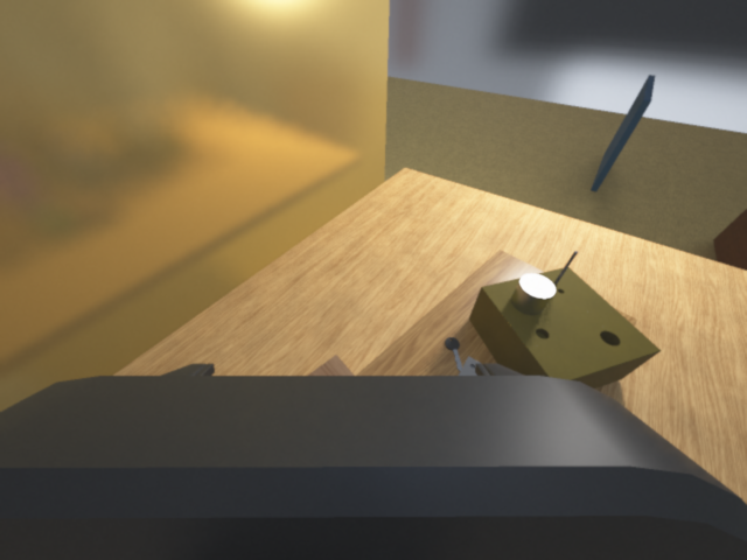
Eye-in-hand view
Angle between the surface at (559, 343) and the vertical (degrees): 90 deg
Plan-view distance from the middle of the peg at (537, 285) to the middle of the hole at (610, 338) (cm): 9.3 centimetres
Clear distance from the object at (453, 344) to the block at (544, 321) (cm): 3.5 centimetres
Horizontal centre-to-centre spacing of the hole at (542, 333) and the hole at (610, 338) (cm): 7.5 centimetres
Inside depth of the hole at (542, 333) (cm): 0.8 centimetres
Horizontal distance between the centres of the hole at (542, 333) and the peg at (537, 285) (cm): 4.6 centimetres
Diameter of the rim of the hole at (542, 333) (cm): 1.5 centimetres
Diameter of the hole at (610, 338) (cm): 2.0 centimetres
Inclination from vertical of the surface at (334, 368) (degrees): 90 deg
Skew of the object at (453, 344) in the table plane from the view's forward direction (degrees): 5 deg
